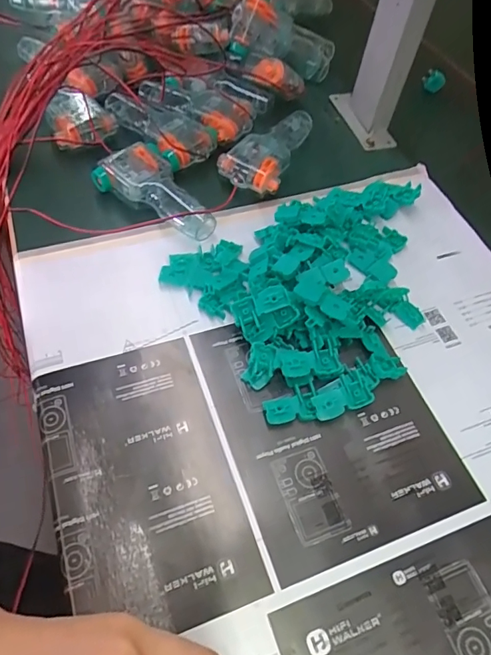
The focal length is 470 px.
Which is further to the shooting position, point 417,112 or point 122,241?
point 417,112

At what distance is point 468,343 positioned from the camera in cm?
37.6

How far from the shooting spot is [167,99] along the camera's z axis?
1.629 ft

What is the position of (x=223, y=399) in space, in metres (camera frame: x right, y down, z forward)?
(-0.015, 0.051, 0.334)

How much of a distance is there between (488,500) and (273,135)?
1.202ft

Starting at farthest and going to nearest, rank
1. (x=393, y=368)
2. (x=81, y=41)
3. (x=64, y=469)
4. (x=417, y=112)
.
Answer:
(x=417, y=112) → (x=81, y=41) → (x=393, y=368) → (x=64, y=469)

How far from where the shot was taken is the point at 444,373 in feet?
1.176

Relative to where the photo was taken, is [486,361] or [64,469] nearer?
[64,469]

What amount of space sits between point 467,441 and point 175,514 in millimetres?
204

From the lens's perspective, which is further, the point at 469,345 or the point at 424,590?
the point at 469,345

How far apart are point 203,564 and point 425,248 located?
0.319m

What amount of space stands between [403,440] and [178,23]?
0.482 m

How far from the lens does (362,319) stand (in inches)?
14.11

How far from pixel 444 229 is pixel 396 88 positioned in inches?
6.23

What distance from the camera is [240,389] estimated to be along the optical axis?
1.114ft

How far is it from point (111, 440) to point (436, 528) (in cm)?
21.4

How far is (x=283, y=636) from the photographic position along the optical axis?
10.27 inches

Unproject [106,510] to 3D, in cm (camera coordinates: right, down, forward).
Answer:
(-8.5, 11.2, 29.0)

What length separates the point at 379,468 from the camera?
31.6cm

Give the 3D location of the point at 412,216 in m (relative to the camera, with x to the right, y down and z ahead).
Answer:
(0.155, -0.103, 0.441)

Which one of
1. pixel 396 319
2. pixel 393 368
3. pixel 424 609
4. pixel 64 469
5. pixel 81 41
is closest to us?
pixel 424 609

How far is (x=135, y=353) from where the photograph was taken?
0.351 metres

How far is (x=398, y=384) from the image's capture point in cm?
34.9
